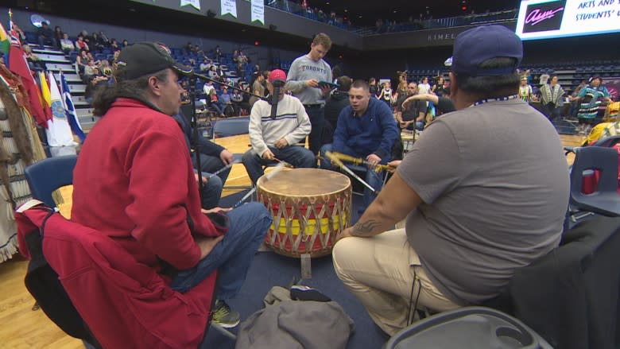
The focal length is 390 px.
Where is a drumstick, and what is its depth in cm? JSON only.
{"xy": [361, 161], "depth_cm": 348.1}
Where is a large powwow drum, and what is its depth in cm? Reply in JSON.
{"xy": [305, 210], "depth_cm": 260.2}
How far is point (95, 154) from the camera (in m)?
1.551
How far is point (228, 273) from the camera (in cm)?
196.9
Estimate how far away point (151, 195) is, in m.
1.452
